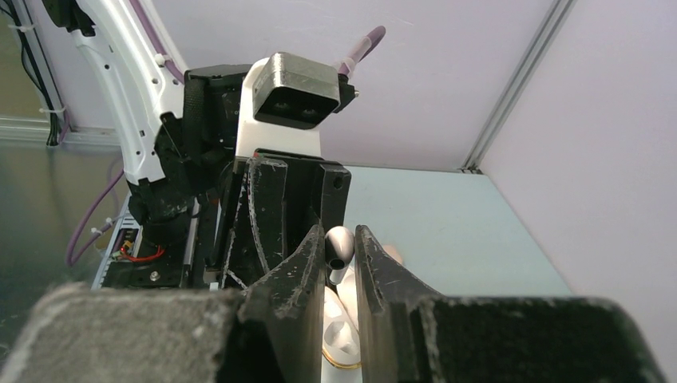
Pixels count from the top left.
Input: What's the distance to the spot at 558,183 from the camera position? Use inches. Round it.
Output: 30 in
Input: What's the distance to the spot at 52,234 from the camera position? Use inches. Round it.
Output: 22 in
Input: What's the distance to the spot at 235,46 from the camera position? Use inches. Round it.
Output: 27 in
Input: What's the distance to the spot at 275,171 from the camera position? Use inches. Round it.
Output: 8 in
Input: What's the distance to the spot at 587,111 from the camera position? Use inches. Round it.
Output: 27 in
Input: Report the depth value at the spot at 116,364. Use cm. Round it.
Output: 3 cm
